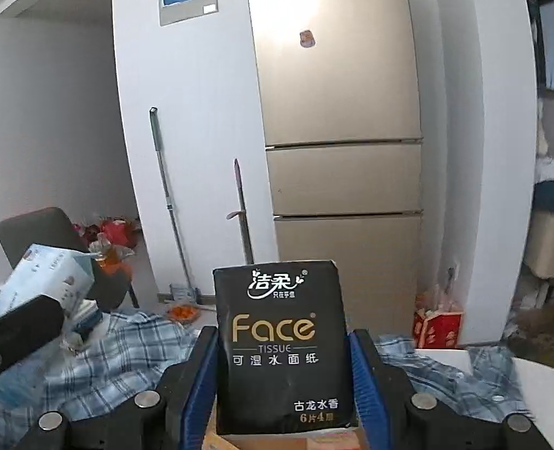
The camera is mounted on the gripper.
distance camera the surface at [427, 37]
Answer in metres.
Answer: 1.31m
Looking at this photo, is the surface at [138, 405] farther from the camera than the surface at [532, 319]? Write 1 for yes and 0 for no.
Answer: 0
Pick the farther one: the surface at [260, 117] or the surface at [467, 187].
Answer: The surface at [260, 117]
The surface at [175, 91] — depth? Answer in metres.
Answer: 1.60m
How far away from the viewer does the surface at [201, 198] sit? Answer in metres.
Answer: 1.78m
